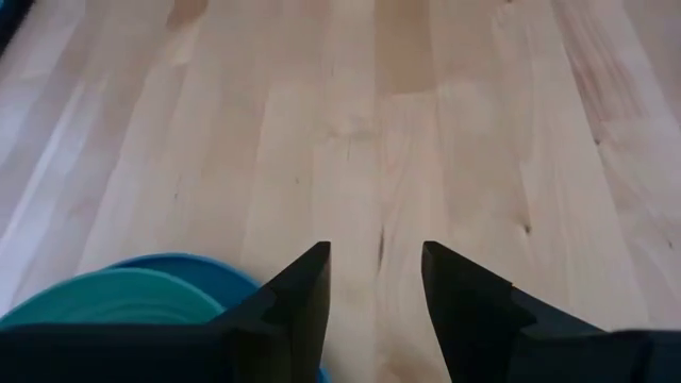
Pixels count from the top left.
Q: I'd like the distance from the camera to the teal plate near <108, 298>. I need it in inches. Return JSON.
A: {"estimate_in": 8.3}
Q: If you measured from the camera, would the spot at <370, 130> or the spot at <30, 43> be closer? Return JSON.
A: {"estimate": "spot at <370, 130>"}
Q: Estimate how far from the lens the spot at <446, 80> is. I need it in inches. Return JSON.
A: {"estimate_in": 10.4}
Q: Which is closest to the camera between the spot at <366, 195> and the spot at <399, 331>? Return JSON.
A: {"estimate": "spot at <399, 331>"}
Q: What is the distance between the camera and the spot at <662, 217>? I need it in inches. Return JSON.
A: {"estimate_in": 7.6}
